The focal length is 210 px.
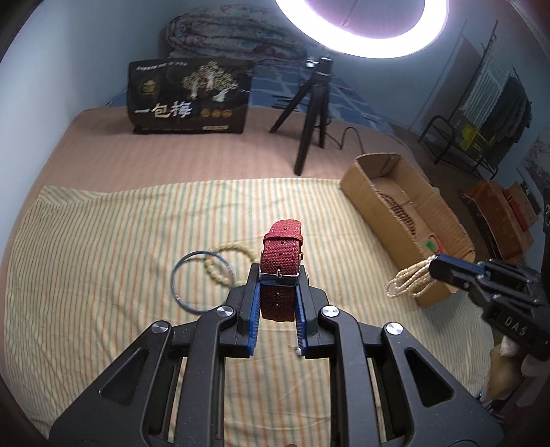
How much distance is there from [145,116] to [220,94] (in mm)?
148

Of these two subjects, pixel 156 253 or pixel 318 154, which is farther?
pixel 318 154

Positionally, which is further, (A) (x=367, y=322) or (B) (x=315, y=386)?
(A) (x=367, y=322)

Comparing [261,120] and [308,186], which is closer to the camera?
[308,186]

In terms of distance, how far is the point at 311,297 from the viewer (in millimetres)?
91

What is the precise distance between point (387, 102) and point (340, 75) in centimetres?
55.4

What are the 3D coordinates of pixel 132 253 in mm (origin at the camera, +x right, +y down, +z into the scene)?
(-168, 43, 206)

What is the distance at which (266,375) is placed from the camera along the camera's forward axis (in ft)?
0.550

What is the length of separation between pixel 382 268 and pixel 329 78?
306 millimetres

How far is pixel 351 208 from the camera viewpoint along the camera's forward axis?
0.331 meters

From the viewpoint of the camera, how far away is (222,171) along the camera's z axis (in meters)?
0.320

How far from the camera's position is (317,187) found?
34.3cm

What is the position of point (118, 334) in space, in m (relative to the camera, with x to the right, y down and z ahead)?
(-0.163, 0.123, 0.149)

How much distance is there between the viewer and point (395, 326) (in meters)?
0.065

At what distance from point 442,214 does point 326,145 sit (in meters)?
0.291

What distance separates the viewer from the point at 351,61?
1.245 metres

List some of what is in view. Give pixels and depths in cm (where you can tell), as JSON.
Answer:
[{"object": "bed", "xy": [137, 154], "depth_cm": 30.2}, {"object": "bright ring light", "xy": [361, 31]}, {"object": "black tripod", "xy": [311, 113], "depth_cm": 31.3}, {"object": "clothes rack", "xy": [495, 102]}]

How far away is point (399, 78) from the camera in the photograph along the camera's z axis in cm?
132.9
